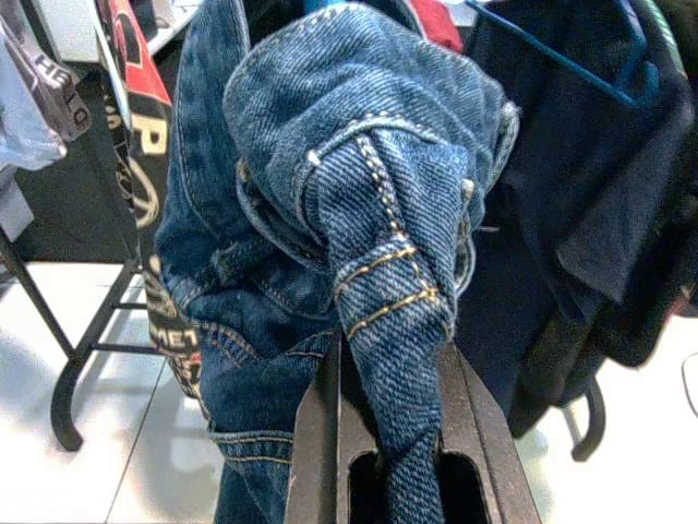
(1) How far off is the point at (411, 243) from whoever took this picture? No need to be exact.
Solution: Roughly 69 millimeters.
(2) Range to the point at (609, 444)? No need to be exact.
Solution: I'd estimate 883 millimeters.
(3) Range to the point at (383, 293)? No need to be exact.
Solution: Its depth is about 67 millimeters.
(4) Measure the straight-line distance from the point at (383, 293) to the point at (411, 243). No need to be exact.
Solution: About 9 millimeters.
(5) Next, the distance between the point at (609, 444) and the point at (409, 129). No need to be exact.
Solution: Around 1036 millimeters.
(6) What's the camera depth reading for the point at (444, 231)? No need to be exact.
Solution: 72 millimeters from the camera.
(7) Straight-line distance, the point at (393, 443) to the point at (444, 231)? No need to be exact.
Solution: Somewhere around 34 millimeters.
